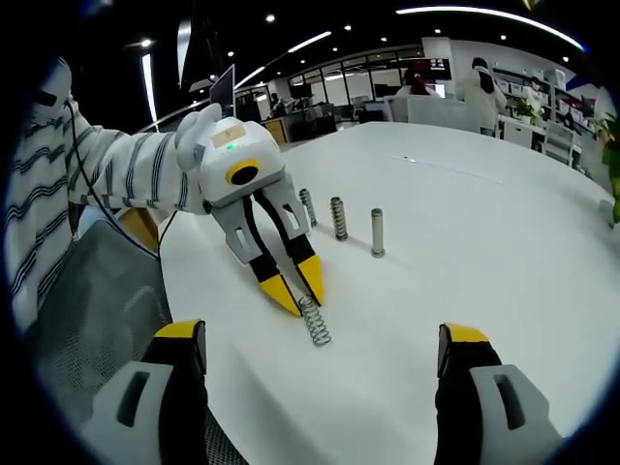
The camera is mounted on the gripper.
Compared with the spot at (188, 142), the bare pin at pixel (377, 233) is farther from the lens by 9.2 cm.
Looking through the camera, the spring at pixel (315, 321) is about 18.1 cm away.
Weighing the spot at (351, 384) against the spot at (246, 104) for camera distance, the nearer is the spot at (351, 384).
